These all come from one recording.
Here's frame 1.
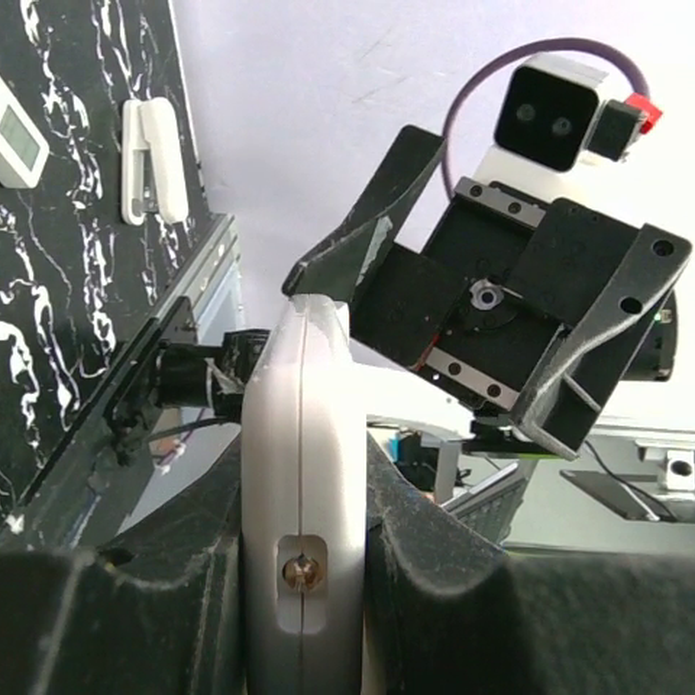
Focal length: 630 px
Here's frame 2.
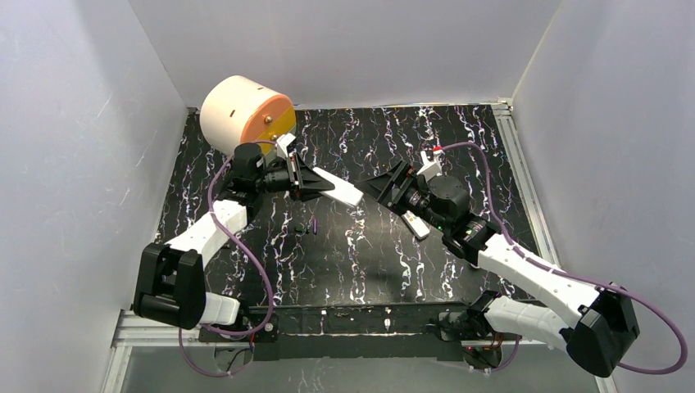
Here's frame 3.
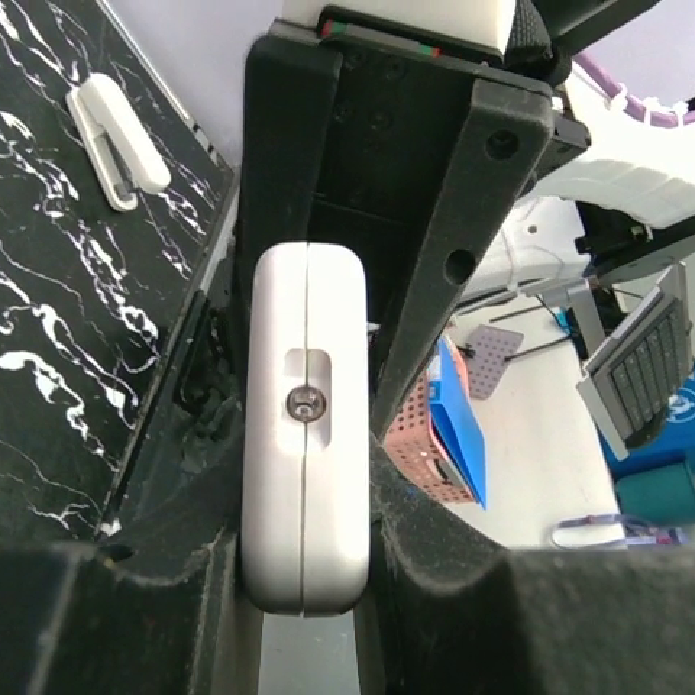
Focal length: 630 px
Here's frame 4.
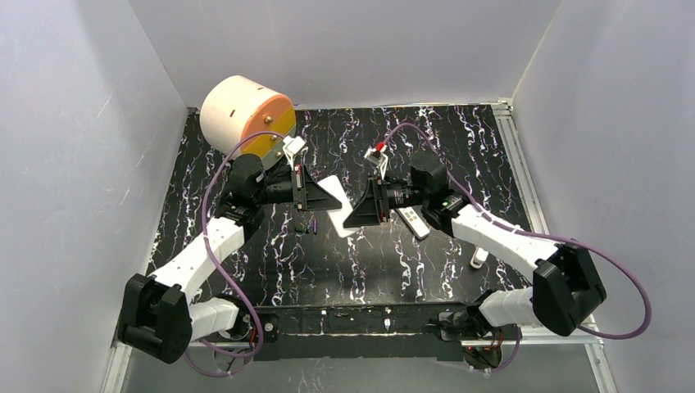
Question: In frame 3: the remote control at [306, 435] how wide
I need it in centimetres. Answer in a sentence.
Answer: The remote control at [306, 435] is approximately 1.6 centimeters in width.

